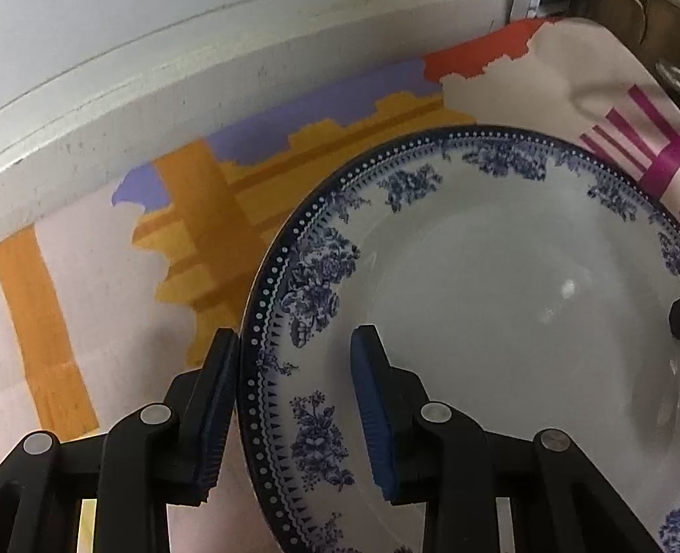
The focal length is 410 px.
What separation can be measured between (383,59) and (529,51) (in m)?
0.114

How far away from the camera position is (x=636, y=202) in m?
0.155

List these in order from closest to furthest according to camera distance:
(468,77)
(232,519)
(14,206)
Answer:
1. (232,519)
2. (14,206)
3. (468,77)

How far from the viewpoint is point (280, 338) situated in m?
0.116

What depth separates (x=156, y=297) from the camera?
0.136 meters

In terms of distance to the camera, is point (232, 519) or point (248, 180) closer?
point (232, 519)

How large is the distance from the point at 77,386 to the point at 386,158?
5.73 inches

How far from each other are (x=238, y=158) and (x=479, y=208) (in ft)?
0.339

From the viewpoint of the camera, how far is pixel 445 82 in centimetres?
20.1

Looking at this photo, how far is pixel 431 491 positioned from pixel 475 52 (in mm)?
247

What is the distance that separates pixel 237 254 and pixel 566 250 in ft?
0.451

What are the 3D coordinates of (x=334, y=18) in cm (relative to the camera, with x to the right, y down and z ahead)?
(0.0, -12.7, 17.1)

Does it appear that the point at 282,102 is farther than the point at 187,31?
Yes

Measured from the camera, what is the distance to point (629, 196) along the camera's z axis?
15.7 cm

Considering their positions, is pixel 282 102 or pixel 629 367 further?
pixel 282 102

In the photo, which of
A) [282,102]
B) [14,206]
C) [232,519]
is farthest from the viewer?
[282,102]

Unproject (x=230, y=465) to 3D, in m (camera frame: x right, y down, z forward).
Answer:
(-0.032, 0.059, 0.112)

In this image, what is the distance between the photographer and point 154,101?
144mm

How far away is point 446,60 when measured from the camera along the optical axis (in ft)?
0.693

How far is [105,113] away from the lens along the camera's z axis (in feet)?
0.438

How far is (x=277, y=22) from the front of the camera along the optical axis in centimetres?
15.9

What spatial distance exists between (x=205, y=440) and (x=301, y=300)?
0.057m

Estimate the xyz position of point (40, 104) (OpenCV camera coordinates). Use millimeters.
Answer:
(-121, -68, 119)
